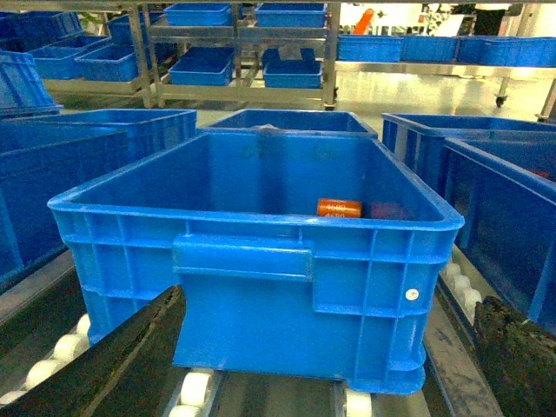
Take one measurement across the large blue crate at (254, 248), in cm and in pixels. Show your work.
Actual span ≈ 30.7 cm
Edge pixels: (57, 222), (437, 273)
Apparent span = sqrt((437 - 57)^2 + (273 - 222)^2) = 383 px
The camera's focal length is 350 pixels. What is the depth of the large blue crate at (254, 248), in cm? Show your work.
Distance = focal length * actual span / apparent span = 350 * 30.7 / 383 = 28.1 cm
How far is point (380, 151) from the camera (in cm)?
56.9
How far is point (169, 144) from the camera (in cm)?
94.0
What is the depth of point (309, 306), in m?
0.284
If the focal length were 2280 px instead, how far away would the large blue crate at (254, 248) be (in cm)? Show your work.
Distance = focal length * actual span / apparent span = 2280 * 30.7 / 383 = 182.8 cm
